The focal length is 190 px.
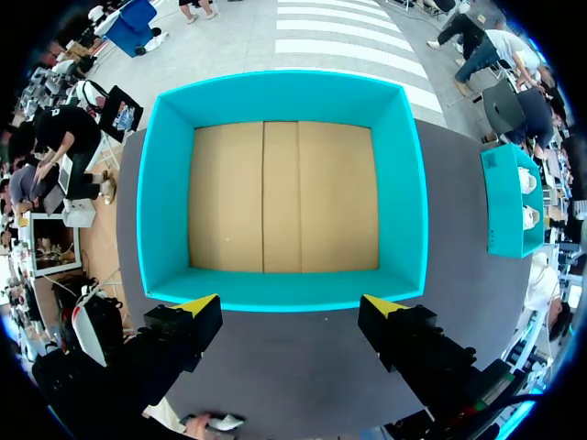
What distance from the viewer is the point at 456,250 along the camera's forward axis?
0.34 meters

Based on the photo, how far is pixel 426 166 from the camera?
0.34m

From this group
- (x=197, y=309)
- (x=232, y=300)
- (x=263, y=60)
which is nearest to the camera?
(x=197, y=309)

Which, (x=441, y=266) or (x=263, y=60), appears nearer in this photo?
(x=441, y=266)

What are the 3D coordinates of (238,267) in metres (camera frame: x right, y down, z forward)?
(-0.094, 0.076, 0.331)

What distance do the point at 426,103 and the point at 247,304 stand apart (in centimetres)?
173.4

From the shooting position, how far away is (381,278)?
275mm

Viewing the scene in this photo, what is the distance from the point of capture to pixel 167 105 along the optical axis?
22.0 centimetres

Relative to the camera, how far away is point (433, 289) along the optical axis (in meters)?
0.34

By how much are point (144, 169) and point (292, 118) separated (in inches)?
10.41

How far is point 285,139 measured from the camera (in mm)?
331

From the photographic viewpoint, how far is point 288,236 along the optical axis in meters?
0.33

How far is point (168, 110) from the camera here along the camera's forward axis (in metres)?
0.23

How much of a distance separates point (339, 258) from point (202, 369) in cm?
42.3

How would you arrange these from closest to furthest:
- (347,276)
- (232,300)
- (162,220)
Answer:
1. (232,300)
2. (162,220)
3. (347,276)

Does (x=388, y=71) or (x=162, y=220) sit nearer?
(x=162, y=220)

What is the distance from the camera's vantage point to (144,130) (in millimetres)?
336

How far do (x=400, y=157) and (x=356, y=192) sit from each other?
109 mm

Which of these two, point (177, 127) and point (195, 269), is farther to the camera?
point (195, 269)

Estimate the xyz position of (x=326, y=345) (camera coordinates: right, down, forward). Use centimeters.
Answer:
(7.1, 24.8, 34.0)

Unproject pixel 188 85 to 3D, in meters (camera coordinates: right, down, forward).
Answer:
(-0.150, -0.202, 0.198)

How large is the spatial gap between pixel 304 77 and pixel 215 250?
0.32 metres

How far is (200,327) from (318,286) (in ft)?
0.68
